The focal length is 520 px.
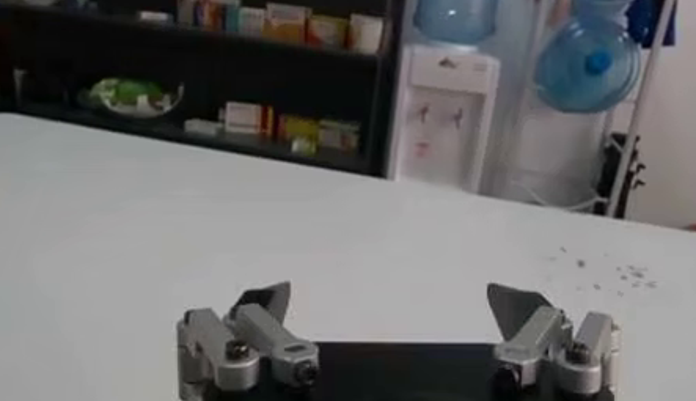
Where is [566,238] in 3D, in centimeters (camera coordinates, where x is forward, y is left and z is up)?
(58.9, -25.3, -4.3)

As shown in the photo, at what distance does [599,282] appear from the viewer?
50.3cm

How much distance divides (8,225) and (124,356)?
0.789 feet

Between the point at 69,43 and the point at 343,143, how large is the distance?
4.047 ft

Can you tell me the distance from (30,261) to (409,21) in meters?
1.524

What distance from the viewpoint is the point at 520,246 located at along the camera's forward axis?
0.561m

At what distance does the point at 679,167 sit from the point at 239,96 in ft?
5.560

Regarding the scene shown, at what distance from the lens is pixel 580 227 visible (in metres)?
0.622

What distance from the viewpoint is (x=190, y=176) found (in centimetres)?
65.5

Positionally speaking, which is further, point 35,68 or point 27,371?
point 35,68

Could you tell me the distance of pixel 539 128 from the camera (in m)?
1.896

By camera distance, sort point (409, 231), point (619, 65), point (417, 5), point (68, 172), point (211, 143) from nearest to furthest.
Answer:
point (409, 231) → point (68, 172) → point (619, 65) → point (417, 5) → point (211, 143)

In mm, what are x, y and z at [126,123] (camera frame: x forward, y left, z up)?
(1934, 827, 290)

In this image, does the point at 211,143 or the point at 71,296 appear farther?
the point at 211,143

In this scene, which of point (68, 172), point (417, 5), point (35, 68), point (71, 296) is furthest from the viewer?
point (35, 68)

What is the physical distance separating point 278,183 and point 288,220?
10.7cm

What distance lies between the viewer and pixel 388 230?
56.8cm

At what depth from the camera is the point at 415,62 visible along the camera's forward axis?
1.519m

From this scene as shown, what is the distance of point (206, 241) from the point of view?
1.668ft

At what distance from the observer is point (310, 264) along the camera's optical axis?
0.485 m

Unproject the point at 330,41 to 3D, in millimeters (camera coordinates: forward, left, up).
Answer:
(1833, 62, 573)

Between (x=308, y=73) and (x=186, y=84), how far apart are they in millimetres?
521

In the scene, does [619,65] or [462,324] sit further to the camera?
[619,65]
